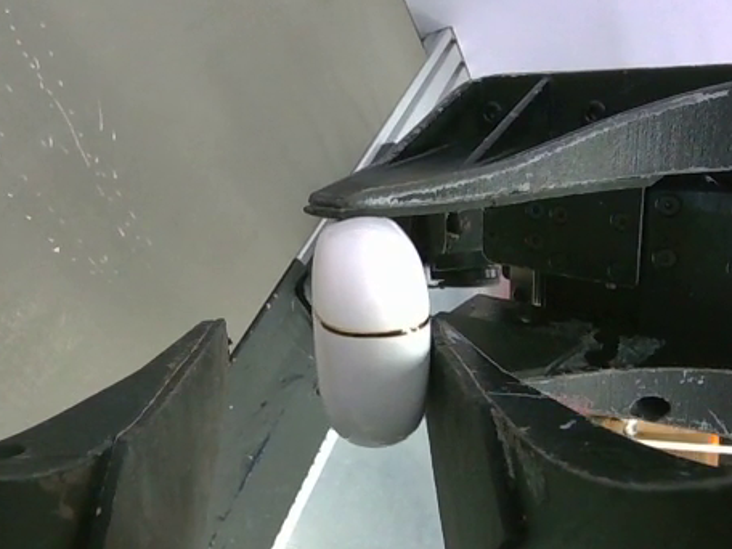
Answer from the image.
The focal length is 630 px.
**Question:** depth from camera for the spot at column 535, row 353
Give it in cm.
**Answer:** 17.0

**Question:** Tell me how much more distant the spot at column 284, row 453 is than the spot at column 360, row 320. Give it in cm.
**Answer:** 34.0

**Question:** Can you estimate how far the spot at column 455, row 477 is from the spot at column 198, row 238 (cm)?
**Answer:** 32.2

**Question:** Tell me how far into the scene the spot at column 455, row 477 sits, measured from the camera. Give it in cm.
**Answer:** 10.7

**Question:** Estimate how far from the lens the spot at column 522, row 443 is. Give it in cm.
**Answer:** 8.1

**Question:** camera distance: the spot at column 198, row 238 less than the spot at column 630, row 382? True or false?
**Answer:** False.

